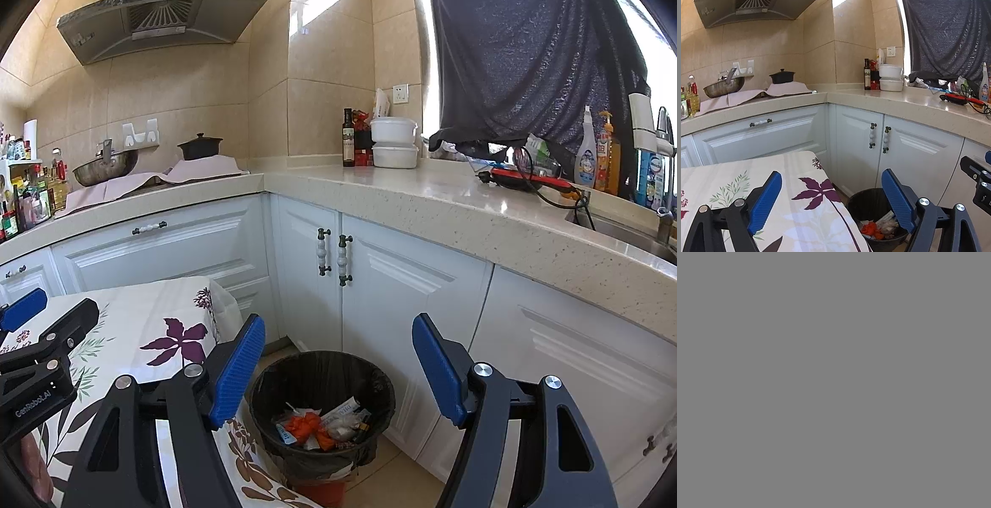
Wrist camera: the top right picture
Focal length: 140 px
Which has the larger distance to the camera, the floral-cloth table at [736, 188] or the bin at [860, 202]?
the bin

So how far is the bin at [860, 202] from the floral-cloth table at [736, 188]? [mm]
approx. 454 millimetres

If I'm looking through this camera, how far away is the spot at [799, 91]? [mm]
approx. 833 millimetres

